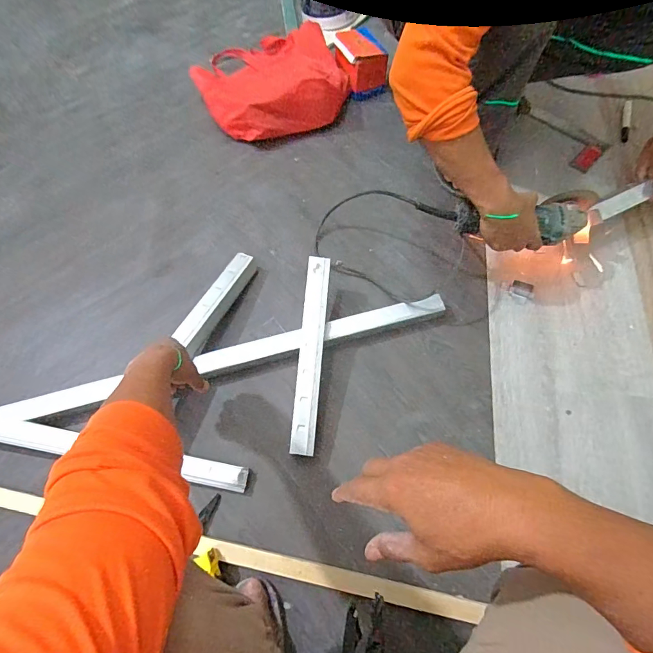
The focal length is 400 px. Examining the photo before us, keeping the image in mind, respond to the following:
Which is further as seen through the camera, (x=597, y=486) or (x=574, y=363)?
(x=574, y=363)

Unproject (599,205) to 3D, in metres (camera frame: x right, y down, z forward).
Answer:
(0.536, -0.238, 0.785)

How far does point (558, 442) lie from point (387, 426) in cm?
29.4

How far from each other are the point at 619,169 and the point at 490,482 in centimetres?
97.6

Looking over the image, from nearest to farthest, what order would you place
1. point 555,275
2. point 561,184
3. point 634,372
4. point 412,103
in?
point 412,103, point 634,372, point 555,275, point 561,184

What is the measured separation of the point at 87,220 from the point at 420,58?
76.8 centimetres

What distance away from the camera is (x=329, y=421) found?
2.366 ft

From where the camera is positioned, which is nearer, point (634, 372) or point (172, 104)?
point (634, 372)

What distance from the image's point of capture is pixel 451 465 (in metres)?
0.30

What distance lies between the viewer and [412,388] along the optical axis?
73.8 cm

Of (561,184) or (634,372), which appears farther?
(561,184)

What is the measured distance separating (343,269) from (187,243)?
1.176ft

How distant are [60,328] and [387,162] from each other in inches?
31.50

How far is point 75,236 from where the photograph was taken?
88.8 centimetres

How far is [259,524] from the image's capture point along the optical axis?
656 millimetres

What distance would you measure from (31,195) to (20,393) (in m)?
0.48

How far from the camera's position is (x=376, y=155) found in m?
0.97

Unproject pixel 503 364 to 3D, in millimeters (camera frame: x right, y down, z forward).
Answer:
(333, 71, 753)

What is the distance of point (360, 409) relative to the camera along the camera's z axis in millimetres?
727

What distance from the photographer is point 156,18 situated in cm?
121.6

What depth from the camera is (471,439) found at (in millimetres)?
699

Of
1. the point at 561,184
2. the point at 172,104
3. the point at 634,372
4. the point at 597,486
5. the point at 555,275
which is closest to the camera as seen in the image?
the point at 597,486

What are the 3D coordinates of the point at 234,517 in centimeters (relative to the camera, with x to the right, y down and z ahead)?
(-15.2, 31.5, 65.9)
